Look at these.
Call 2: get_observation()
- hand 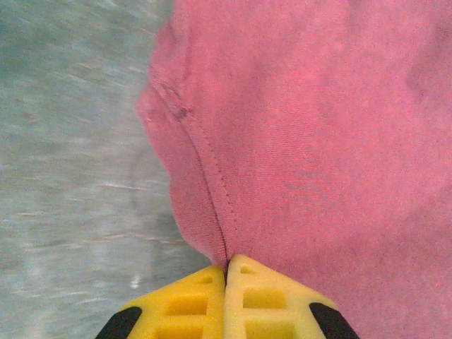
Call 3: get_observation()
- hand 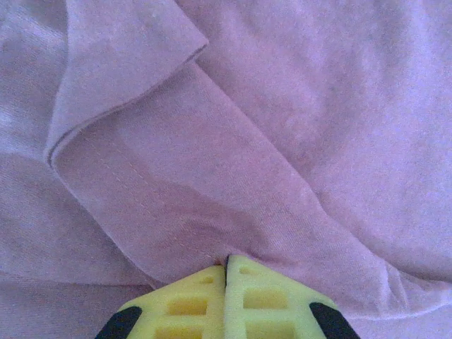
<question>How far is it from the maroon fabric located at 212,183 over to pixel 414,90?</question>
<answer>89 mm</answer>
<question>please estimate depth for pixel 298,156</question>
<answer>110 mm</answer>
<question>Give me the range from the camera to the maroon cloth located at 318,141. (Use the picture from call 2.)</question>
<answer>128 mm</answer>
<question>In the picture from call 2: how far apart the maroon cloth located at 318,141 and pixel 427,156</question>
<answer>54 mm</answer>
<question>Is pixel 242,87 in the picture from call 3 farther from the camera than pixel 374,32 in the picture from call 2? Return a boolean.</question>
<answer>false</answer>
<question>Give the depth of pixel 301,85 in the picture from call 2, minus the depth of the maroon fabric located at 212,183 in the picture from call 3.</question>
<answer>28 mm</answer>
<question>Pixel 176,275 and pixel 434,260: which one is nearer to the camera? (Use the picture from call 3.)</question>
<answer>pixel 176,275</answer>
